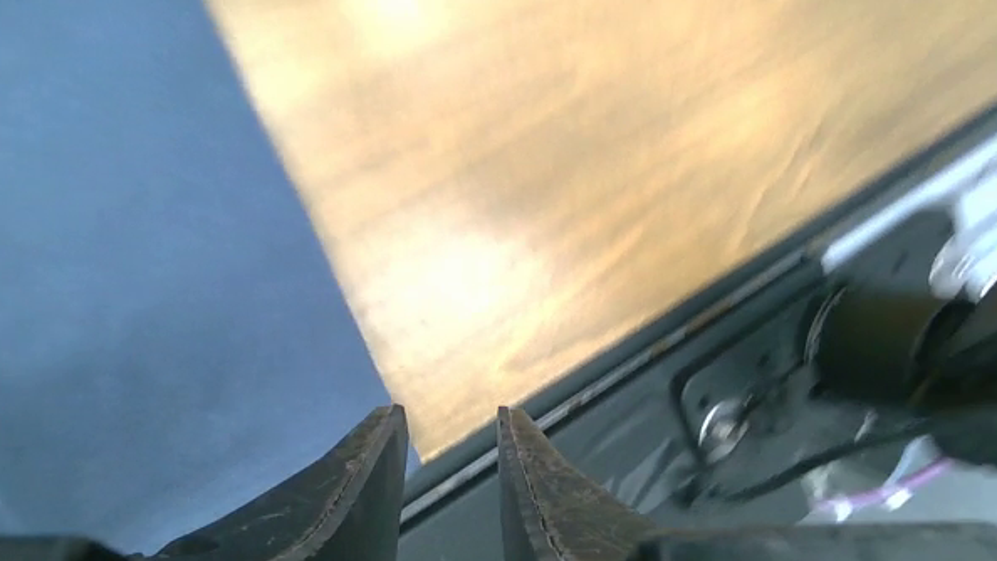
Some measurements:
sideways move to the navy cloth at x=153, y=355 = Left: 10.0 cm
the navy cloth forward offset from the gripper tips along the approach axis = 5.2 cm
